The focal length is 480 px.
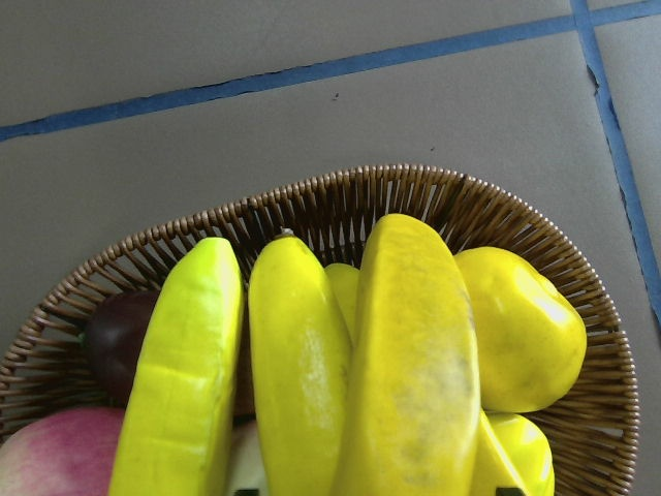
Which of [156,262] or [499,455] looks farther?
[156,262]

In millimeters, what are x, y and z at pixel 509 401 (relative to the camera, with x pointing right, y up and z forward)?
(76, -67, 205)

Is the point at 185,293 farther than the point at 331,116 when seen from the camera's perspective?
No

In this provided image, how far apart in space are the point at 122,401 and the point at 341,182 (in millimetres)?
143

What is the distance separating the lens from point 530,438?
210mm

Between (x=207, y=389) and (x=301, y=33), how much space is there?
215 millimetres

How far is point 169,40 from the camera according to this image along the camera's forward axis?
28.3cm

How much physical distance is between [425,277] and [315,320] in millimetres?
43

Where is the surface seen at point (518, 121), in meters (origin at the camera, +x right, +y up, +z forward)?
(0.112, 0.075, 0.286)

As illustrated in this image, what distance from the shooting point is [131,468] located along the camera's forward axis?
6.22 inches

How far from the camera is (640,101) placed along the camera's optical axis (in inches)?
11.39

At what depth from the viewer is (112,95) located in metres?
0.28

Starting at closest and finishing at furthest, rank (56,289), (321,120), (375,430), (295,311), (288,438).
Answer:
1. (375,430)
2. (288,438)
3. (295,311)
4. (56,289)
5. (321,120)

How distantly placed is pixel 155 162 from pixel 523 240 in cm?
20.8

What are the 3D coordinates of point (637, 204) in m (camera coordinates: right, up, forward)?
(0.183, 0.025, 0.284)

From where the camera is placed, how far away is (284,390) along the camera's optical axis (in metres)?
0.16

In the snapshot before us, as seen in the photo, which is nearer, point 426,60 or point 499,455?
point 499,455

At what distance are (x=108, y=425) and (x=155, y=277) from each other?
0.07 meters

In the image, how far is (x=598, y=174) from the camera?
0.28 meters

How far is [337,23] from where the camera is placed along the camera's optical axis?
28.7 centimetres

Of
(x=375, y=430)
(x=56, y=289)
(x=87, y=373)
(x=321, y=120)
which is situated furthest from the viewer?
(x=321, y=120)

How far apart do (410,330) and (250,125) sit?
0.582 ft

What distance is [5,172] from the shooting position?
27.4 cm
